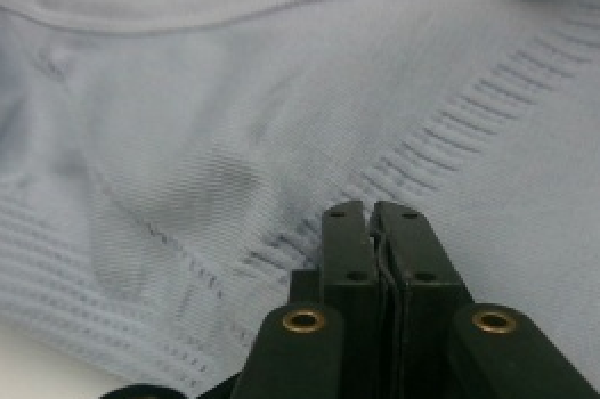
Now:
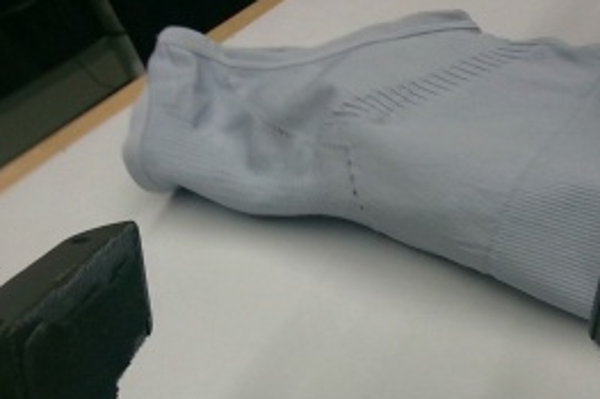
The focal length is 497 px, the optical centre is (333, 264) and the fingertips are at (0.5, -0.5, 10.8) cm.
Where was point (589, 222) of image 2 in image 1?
out of view
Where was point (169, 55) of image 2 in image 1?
out of view
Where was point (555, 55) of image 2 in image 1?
out of view
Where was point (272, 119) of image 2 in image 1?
[128, 197]
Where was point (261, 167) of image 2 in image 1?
[122, 297]
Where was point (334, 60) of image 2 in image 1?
[248, 34]
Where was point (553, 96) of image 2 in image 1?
out of view
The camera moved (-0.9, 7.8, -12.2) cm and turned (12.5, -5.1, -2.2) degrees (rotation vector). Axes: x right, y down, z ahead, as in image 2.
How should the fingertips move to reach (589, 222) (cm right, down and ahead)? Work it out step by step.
In image 1: out of view, so can't triangulate
Depth by eye ≈ 16.2 cm
Right of the camera = (x - centre x) × depth / focal length = (589 - 333) × 16.2 / 497 = 8.3 cm
Down from the camera = (y - centre y) × depth / focal length = (222 - 264) × 16.2 / 497 = -1.4 cm
From the fingertips = (right, down, depth) - fingertips = (8.3, -1.4, 16.2) - (0.5, -0.5, 10.8) = (7.8, -0.9, 5.4) cm
Would the fingertips close on that exact spot? no
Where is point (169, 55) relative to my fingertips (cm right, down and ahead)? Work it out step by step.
In image 1: out of view, so can't triangulate
Depth by eye ≈ 29.5 cm
Right of the camera = (x - centre x) × depth / focal length = (169 - 333) × 29.5 / 497 = -9.7 cm
Down from the camera = (y - centre y) × depth / focal length = (55 - 264) × 29.5 / 497 = -12.4 cm
From the fingertips = (right, down, depth) - fingertips = (-9.7, -12.4, 29.5) - (0.5, -0.5, 10.8) = (-10.2, -11.9, 18.7) cm
Would the fingertips close on that exact spot? no
